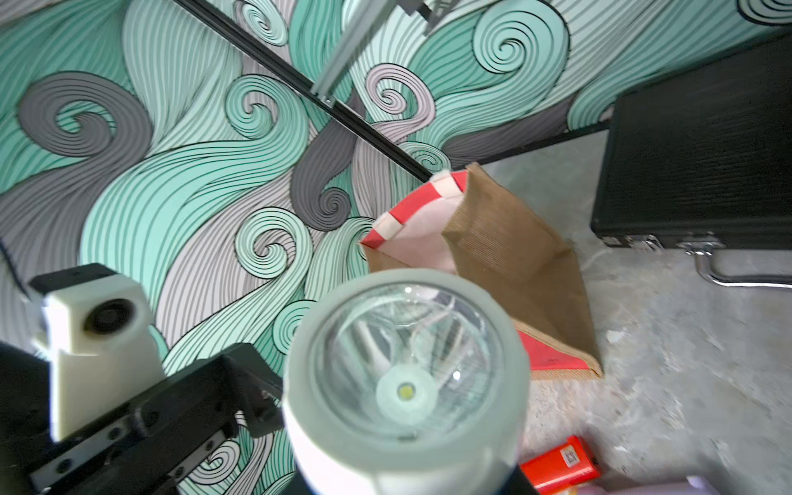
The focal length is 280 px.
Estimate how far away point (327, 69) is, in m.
0.619
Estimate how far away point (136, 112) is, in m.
0.530
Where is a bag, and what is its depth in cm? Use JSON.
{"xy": [460, 227], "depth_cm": 31.6}
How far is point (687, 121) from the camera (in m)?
0.324
